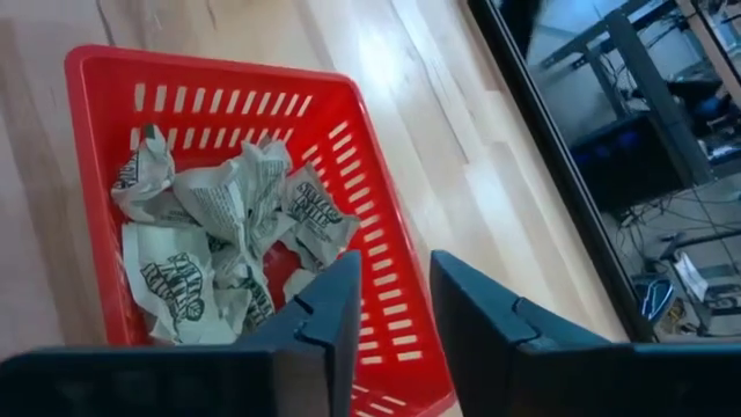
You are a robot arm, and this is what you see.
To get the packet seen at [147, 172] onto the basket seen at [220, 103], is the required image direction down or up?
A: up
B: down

A

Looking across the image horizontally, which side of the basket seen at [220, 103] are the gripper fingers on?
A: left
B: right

B

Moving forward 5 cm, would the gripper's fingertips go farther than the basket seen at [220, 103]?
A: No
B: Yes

A

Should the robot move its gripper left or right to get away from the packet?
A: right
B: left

A

